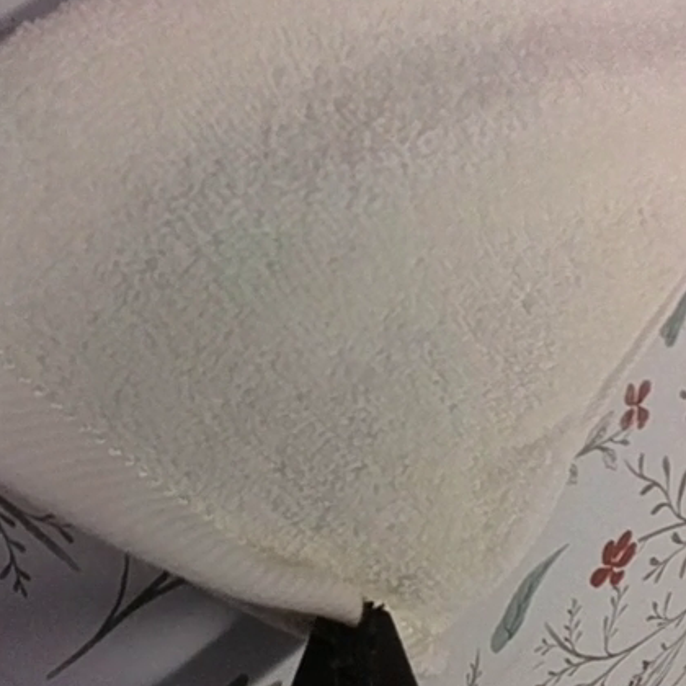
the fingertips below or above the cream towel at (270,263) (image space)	below
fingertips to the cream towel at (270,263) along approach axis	22 millimeters
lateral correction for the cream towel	left
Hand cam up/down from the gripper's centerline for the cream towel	up
